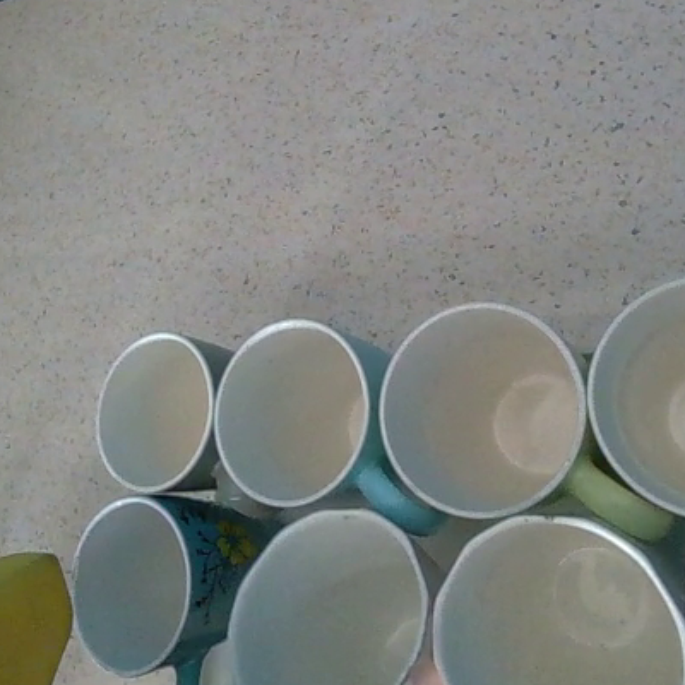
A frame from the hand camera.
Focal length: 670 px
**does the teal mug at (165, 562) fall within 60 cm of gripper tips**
Yes

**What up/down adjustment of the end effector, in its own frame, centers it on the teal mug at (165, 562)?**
Down by 18.2 cm

